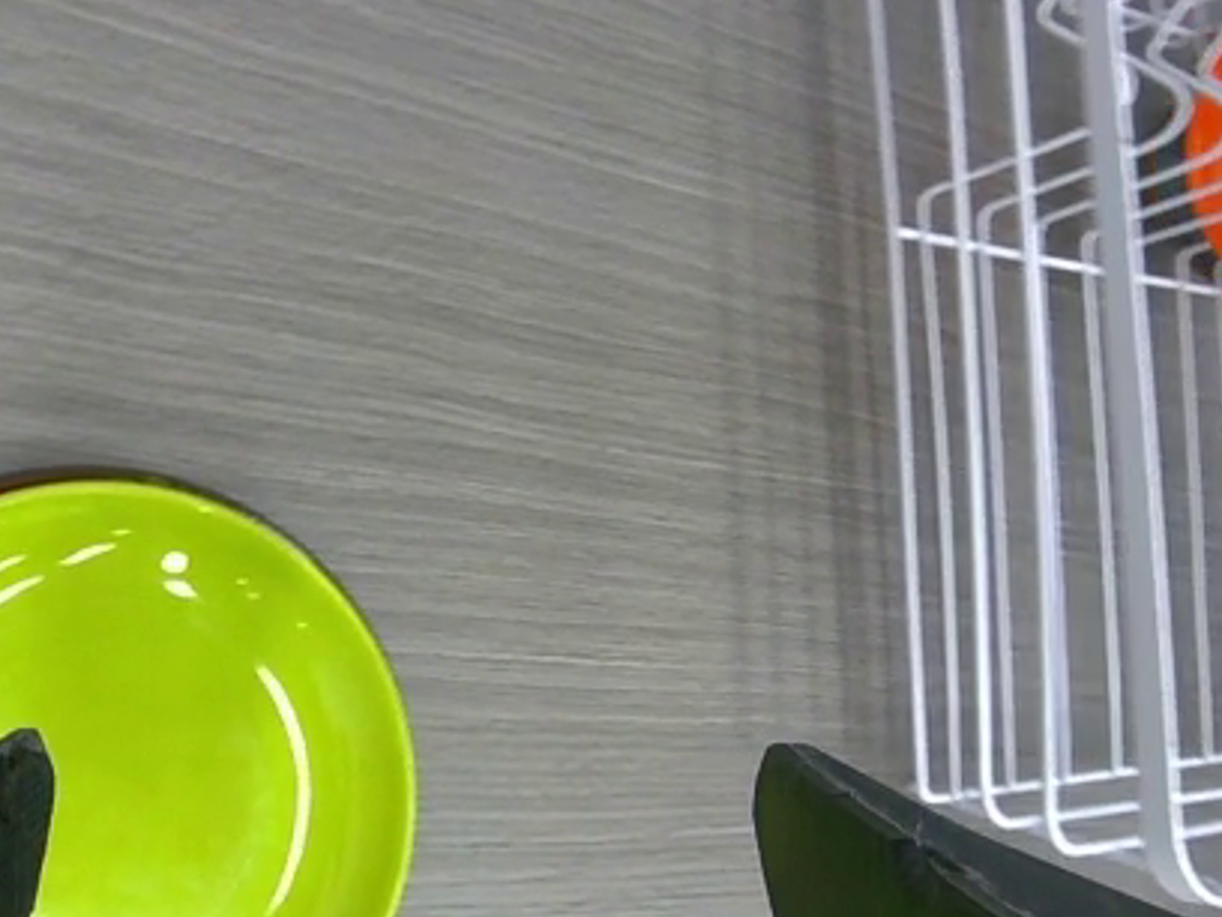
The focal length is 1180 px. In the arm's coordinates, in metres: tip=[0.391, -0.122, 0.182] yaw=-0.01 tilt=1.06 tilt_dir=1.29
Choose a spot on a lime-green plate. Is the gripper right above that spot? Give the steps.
Lime-green plate: pixel (208, 690)
Where the gripper would land: (142, 758)
Gap right in the image ≈ 0.015 m
Gap up in the image ≈ 0.017 m
Image right, in the arm's axes = (cos(yaw), sin(yaw)) = (cos(-0.01), sin(-0.01)) = (1.000, -0.010)
Image up, in the arm's axes = (-sin(yaw), cos(yaw)) = (0.010, 1.000)
Move = gap right * image right + gap up * image up = 0.015 * (1.000, -0.010) + 0.017 * (0.010, 1.000) = (0.015, 0.017) m
Goal = tip + move = (0.391, -0.122) + (0.015, 0.017) = (0.406, -0.105) m
Distance to move = sqrt(0.015^2 + 0.017^2) = 0.023 m
Lined up (within 0.02 m)? 0.023 >= 0.02, so no
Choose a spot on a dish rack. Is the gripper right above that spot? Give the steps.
Dish rack: pixel (1139, 681)
Where the gripper would land: (142, 758)
Gap right in the image ≈ 0.230 m
Gap up in the image ≈ 0.019 m
Image right, in the arm's axes = (cos(yaw), sin(yaw)) = (cos(-0.01), sin(-0.01)) = (1.000, -0.010)
Image up, in the arm's axes = (-sin(yaw), cos(yaw)) = (0.010, 1.000)
Move = gap right * image right + gap up * image up = 0.230 * (1.000, -0.010) + 0.019 * (0.010, 1.000) = (0.230, 0.017) m
Goal = tip + move = (0.391, -0.122) + (0.230, 0.017) = (0.621, -0.105) m
Distance to move = sqrt(0.230^2 + 0.017^2) = 0.231 m
Lined up (within 0.02 m)? 0.231 >= 0.02, so no
